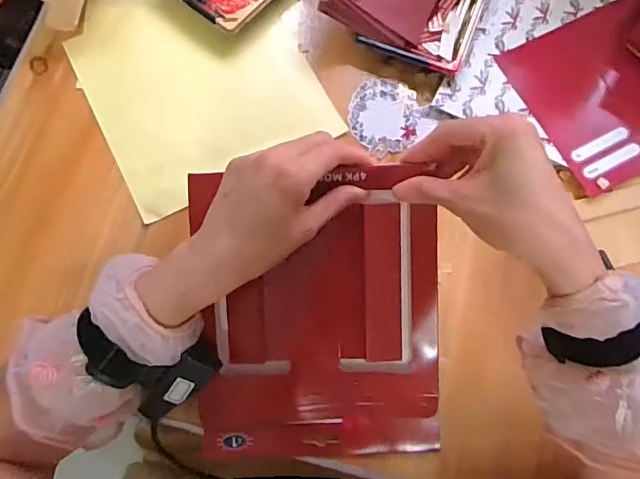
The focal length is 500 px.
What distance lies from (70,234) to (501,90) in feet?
1.44

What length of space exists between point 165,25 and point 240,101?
11.1 cm

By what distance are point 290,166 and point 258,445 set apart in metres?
0.24

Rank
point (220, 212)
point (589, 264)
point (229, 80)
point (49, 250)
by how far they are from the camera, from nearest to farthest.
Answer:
point (589, 264), point (220, 212), point (49, 250), point (229, 80)

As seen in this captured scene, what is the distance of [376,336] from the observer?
1.309ft

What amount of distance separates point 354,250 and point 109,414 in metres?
0.22

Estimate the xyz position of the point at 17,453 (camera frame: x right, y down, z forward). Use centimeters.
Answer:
(-22.6, 16.0, 37.5)

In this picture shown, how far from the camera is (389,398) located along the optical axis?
40.9 centimetres

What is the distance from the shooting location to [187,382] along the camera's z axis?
0.38m

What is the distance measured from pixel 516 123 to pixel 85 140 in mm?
399

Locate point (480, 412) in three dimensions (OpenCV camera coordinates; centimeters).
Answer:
(13.5, 14.6, 42.3)

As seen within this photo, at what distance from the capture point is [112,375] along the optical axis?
362mm

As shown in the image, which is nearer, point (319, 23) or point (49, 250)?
point (49, 250)

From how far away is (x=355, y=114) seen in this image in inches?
19.87

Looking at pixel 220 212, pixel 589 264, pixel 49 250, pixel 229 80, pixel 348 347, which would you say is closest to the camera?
pixel 589 264

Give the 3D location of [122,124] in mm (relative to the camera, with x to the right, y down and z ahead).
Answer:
(-192, -112, 488)

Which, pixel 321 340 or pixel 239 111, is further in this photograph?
pixel 239 111

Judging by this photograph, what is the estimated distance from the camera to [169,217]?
472 millimetres

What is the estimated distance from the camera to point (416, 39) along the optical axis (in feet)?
1.69

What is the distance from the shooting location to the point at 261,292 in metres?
0.40

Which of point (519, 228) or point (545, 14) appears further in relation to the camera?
point (545, 14)

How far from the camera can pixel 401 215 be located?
0.39 meters

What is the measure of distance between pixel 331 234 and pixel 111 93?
0.902 feet
